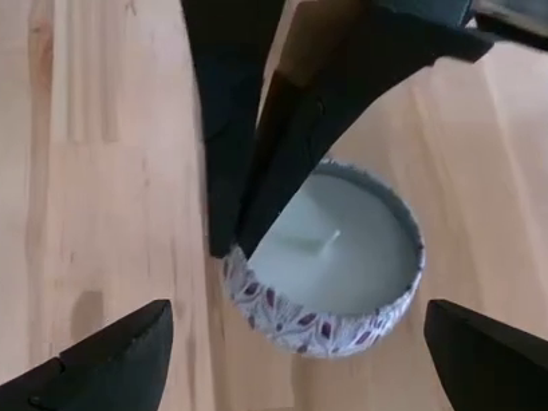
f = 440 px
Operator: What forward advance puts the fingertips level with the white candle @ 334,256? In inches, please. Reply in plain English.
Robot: Along the gripper's pointing direction, the white candle @ 334,256 lies ahead of the fingertips by 1.0 inches.
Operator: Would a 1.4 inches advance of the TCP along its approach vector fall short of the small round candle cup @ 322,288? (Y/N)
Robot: N
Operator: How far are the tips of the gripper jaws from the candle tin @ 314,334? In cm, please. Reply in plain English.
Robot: The gap from the gripper tips to the candle tin @ 314,334 is around 1.0 centimetres.
